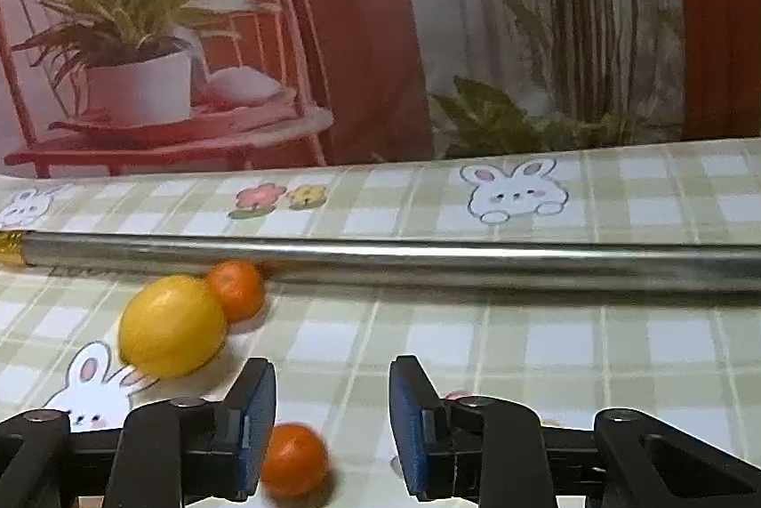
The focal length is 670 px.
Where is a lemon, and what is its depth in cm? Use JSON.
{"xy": [174, 323], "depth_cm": 35.4}
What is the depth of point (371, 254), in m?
0.397
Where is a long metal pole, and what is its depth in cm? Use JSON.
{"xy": [624, 270], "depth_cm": 34.1}
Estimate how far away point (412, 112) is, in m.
0.737
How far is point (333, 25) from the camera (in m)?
0.697
